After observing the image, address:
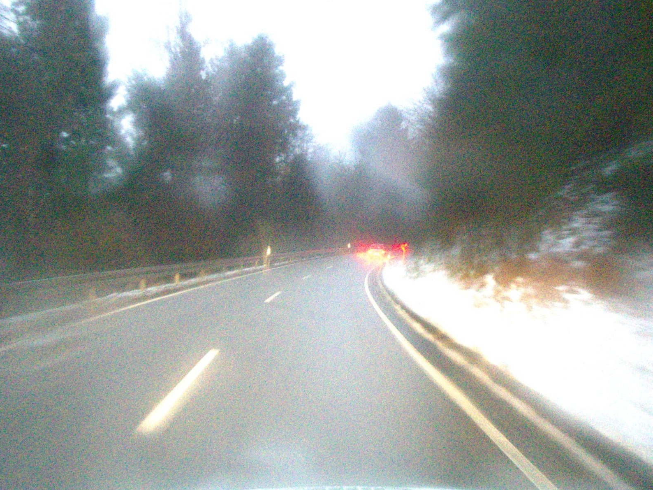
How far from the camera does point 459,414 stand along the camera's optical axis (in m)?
6.29

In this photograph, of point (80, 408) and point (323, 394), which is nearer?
point (80, 408)

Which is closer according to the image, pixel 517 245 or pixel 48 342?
pixel 48 342

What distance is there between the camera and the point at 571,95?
1560 cm

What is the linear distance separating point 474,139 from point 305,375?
22.1m

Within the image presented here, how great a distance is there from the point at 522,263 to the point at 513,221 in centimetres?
408

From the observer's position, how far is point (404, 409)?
6.30 meters

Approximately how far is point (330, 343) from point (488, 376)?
2951 mm

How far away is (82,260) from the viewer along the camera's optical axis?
2810cm

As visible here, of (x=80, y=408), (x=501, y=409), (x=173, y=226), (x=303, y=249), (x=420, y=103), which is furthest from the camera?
(x=303, y=249)

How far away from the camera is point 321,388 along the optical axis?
7.02 metres

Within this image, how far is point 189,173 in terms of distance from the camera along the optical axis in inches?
1776

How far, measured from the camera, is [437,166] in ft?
129

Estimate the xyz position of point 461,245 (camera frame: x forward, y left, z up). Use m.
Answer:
(23.95, -4.89, 0.01)

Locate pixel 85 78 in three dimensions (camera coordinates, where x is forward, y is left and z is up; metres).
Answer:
(19.64, 7.13, 4.69)

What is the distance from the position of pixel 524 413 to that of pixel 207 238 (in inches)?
1547

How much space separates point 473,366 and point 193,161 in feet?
124

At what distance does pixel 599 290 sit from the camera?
11.8 m

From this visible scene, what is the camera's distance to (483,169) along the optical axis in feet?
95.2

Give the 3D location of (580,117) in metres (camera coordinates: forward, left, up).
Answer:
(15.87, -6.08, 2.91)

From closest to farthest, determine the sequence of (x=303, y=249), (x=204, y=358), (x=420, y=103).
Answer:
(x=204, y=358), (x=420, y=103), (x=303, y=249)

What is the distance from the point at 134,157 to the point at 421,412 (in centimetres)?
4190

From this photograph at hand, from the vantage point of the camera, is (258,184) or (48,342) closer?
(48,342)
